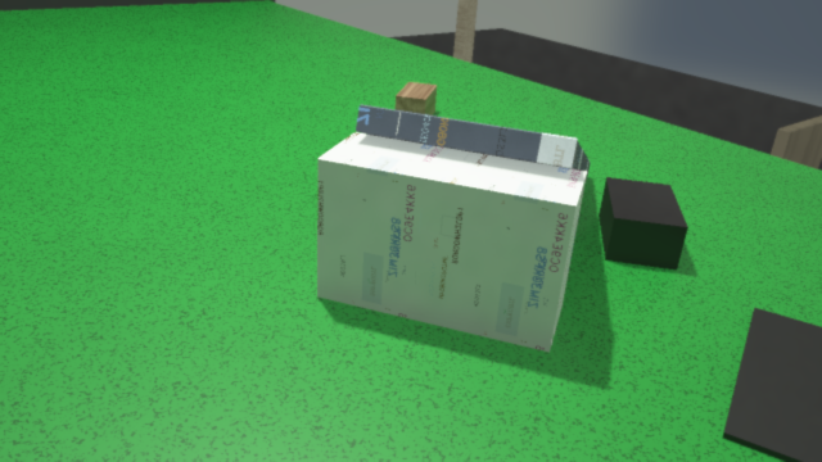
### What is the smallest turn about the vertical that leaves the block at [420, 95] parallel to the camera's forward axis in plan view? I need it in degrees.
11

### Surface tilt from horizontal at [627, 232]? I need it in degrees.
90

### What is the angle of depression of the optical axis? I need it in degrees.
26

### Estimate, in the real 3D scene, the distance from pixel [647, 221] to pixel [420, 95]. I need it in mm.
261

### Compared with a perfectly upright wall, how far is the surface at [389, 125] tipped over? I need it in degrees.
21

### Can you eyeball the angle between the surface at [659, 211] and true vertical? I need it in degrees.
90

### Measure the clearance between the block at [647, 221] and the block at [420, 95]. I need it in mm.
192

